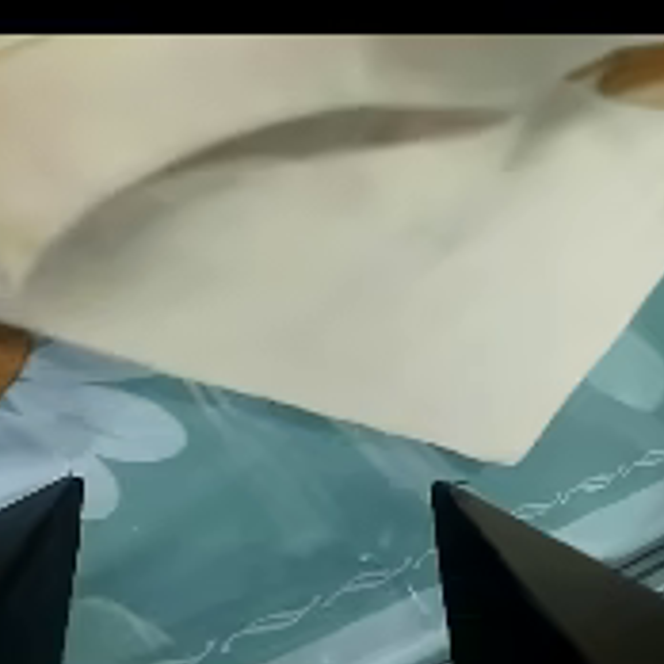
Judge whether pixel (402, 627) lies more than 70 cm away from the camera.
=> No
Judging by depth only, is pixel (471, 341) nearer to the viewer than pixel (570, 494)?
=> Yes
What is the depth value of pixel (494, 337), in centimeters?
=> 23.6 cm
How much distance separates the camera from pixel (623, 459), in centimeters?
=> 33.3 cm
Please tell me the depth of pixel (276, 238) as seen from the camera. Use centimeters.
=> 17.4 cm
What's the range from the camera to pixel (620, 524), in centimeters?
=> 36.7 cm
